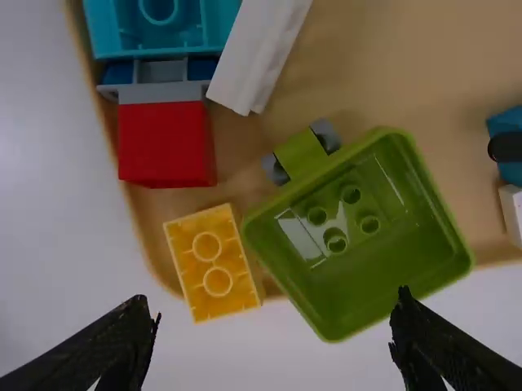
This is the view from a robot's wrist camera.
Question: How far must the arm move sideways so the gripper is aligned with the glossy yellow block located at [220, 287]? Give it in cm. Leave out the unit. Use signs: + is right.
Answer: -2.1

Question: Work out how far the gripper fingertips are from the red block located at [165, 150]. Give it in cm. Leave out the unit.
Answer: 7.0

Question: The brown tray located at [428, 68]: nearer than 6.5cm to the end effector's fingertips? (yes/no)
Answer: No

